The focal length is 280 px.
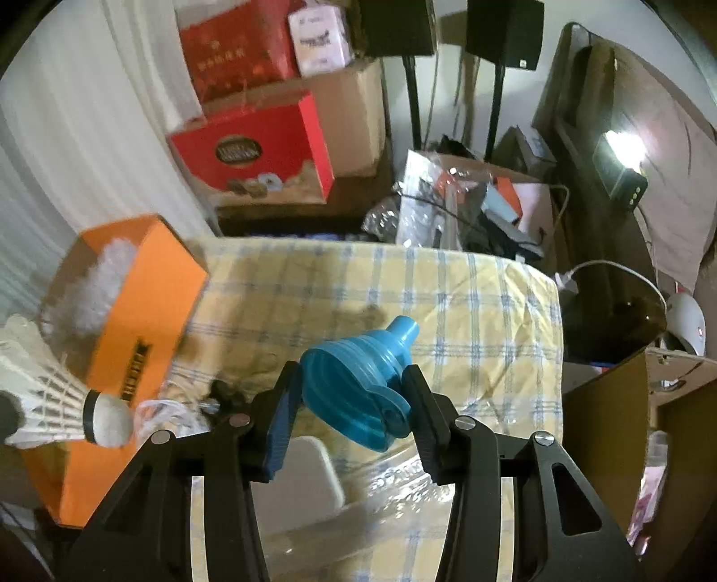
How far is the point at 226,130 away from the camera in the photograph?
43.3 centimetres

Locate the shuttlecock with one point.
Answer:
(49, 384)

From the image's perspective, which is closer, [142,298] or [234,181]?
[142,298]

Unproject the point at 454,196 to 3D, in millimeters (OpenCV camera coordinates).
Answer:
(205, -200, 497)

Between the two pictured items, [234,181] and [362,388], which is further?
[234,181]

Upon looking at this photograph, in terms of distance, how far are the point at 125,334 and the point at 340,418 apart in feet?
0.606

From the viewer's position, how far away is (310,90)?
425 millimetres

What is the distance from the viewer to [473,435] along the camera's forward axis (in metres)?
0.065

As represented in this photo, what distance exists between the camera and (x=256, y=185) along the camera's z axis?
55.4 cm

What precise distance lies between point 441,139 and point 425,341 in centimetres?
86.5

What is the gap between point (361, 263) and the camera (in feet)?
0.842

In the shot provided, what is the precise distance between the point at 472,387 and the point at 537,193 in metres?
0.542

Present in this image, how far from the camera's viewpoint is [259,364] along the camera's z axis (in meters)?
0.217

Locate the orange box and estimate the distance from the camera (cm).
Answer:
(148, 286), 18.5 cm

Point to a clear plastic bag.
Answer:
(395, 488)

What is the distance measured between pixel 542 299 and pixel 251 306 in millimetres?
278

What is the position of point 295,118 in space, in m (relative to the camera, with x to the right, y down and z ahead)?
(-0.101, -0.317, 0.408)

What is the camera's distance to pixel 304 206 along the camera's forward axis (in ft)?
1.941

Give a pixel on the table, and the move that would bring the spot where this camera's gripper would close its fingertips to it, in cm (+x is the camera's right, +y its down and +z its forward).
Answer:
(471, 291), offset (10.4, -4.0, 9.8)

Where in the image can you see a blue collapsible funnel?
[353,353]

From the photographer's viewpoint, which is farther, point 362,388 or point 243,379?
point 243,379

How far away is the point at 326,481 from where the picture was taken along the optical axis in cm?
14.9
